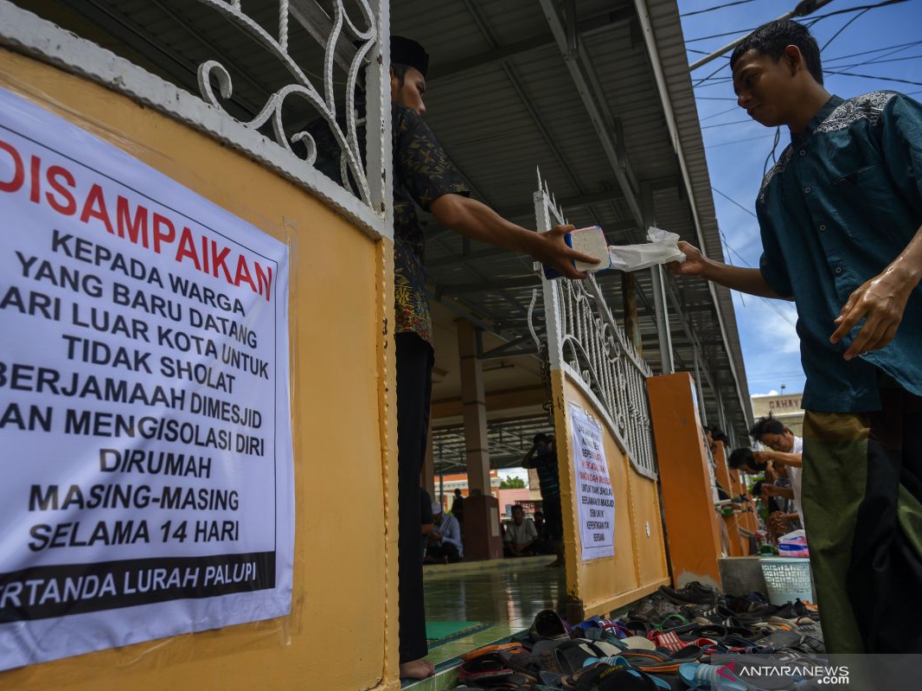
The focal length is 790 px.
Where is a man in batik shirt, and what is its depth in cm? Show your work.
Position in the image: (410, 301)
Edges: (415, 675), (420, 47)
Span in the image = √((420 − 415)² + (675 − 47)²) = 628 px
True span ≈ 159.2 cm
Depth = focal length × true span / span in the image = 790 × 159.2 / 628 = 200.3 cm
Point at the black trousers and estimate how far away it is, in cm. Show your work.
Position in the image: (408, 483)
Edges: (412, 333), (412, 660)
Span in the image = 660 − 333 = 327 px
True span ≈ 82.0 cm
Depth = focal length × true span / span in the image = 790 × 82.0 / 327 = 198.1 cm
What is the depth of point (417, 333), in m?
1.984
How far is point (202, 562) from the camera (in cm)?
129.7
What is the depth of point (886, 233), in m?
1.562
